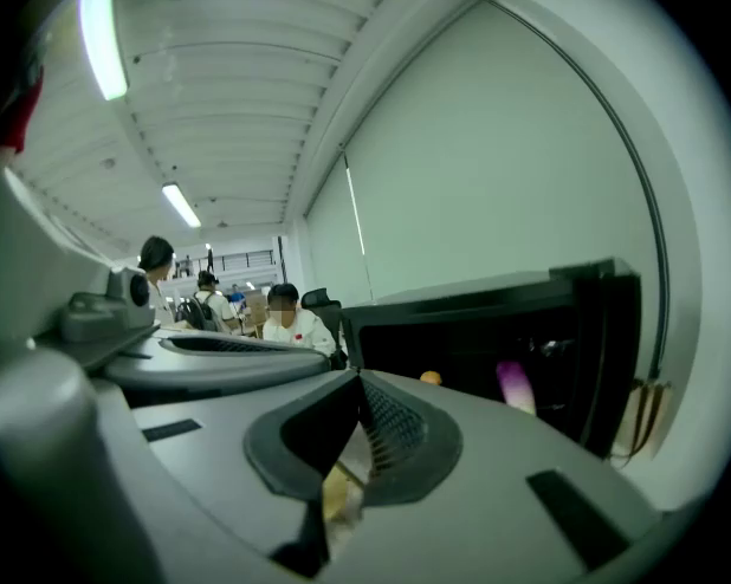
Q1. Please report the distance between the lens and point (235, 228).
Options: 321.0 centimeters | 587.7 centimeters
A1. 321.0 centimeters

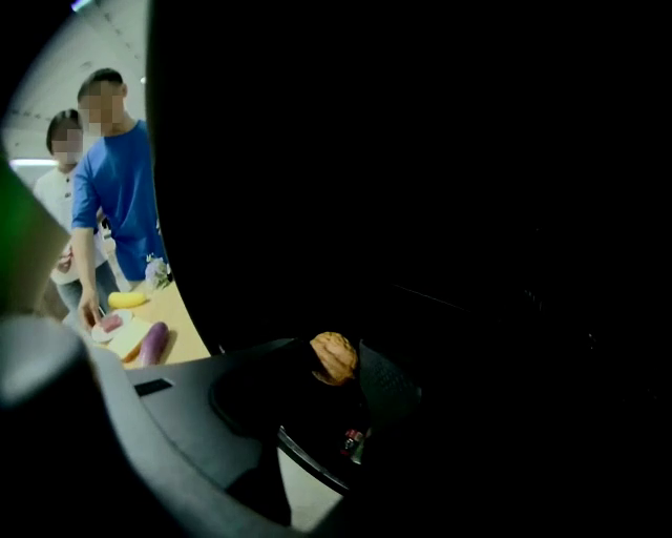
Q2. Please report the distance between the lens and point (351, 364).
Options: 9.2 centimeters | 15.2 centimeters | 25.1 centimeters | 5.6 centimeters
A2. 9.2 centimeters

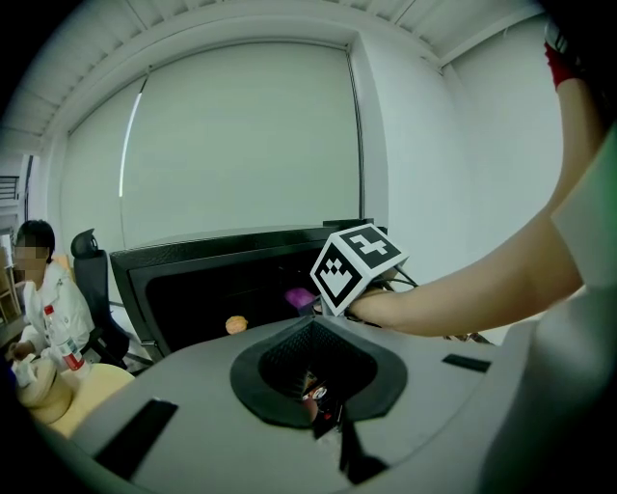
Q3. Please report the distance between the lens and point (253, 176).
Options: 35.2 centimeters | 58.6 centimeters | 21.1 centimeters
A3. 58.6 centimeters

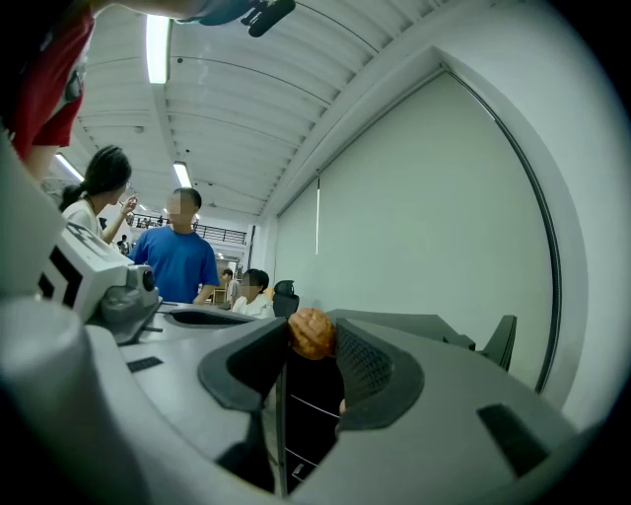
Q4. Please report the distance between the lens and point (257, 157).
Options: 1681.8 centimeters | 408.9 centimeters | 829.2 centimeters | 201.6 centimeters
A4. 201.6 centimeters

